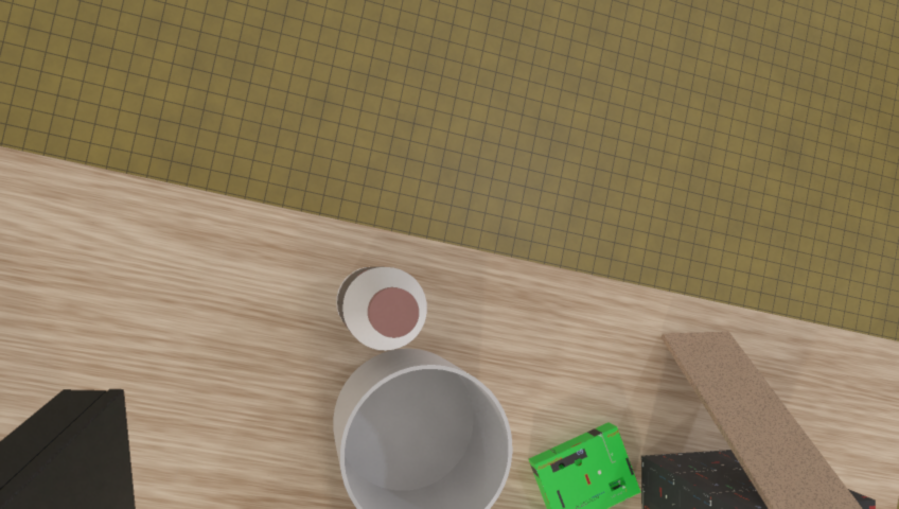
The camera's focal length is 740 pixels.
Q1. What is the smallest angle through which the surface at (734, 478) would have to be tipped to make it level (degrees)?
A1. 90

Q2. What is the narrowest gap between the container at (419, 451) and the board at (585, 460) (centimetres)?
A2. 5

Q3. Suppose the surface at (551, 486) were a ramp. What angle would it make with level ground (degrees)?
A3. 0

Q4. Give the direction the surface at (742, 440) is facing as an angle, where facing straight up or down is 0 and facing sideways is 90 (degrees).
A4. 56

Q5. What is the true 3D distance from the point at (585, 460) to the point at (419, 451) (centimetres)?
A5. 13

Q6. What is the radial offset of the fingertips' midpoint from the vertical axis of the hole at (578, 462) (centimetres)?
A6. 23

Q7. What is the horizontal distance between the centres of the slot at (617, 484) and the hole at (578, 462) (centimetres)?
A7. 4

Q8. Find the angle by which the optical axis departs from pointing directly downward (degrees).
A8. 12

